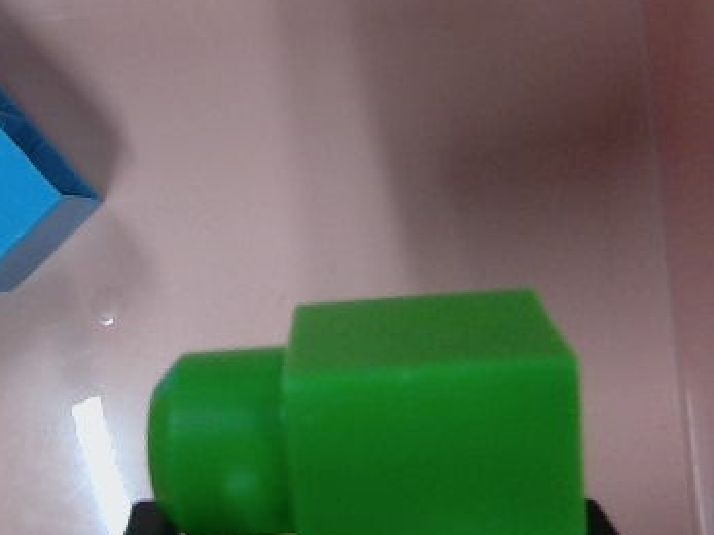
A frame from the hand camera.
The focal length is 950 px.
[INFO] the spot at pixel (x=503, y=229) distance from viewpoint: 257 mm
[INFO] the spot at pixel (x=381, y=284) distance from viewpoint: 260 mm
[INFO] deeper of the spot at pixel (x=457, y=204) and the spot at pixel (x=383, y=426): the spot at pixel (x=457, y=204)
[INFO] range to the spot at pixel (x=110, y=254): 261 mm
